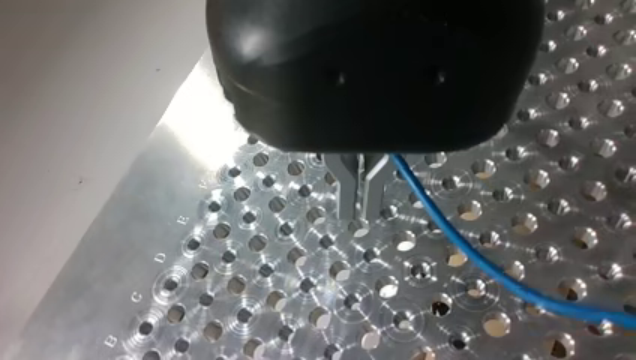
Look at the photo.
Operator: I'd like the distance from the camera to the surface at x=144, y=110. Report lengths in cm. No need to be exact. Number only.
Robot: 26
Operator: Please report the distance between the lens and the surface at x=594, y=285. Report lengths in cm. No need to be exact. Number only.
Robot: 16
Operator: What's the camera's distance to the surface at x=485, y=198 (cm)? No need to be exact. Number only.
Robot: 18
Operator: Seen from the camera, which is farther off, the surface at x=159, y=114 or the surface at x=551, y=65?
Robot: surface at x=159, y=114
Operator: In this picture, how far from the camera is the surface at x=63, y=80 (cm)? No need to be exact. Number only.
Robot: 30
